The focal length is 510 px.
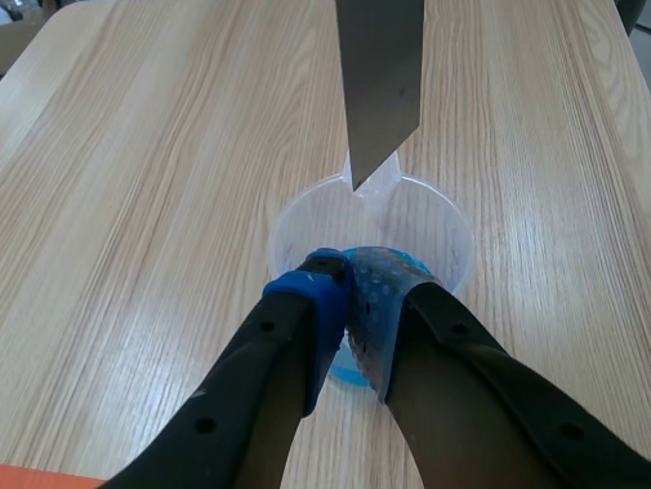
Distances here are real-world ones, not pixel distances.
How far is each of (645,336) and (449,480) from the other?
0.256 meters

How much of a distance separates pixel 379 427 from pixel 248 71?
14.23 inches

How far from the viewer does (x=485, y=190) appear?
36.8cm

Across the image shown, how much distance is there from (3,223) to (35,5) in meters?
1.830

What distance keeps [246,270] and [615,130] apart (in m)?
0.295

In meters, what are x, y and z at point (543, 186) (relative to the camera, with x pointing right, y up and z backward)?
(0.152, 0.040, -0.365)

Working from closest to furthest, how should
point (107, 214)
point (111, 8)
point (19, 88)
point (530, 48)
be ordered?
point (107, 214), point (530, 48), point (19, 88), point (111, 8)

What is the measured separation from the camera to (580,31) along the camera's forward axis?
19.08 inches

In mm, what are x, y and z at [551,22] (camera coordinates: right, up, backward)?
(211, 208, -498)

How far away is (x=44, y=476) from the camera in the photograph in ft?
0.843

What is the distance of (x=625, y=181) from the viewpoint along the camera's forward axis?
14.25 inches

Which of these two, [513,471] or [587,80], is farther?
[587,80]

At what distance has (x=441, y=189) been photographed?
1.217 feet

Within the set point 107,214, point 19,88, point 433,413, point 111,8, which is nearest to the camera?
point 433,413

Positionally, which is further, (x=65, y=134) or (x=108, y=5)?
(x=108, y=5)

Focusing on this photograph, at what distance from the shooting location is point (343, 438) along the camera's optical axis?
26.1 centimetres

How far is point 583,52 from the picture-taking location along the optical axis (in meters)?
0.464

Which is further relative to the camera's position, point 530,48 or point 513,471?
point 530,48

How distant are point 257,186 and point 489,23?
29.2 centimetres

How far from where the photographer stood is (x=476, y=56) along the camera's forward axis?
474 millimetres

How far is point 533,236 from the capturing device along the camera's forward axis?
33.8 cm

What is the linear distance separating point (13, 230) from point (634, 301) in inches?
16.99

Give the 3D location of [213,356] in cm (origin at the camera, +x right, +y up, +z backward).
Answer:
(-6.7, -6.7, -29.8)
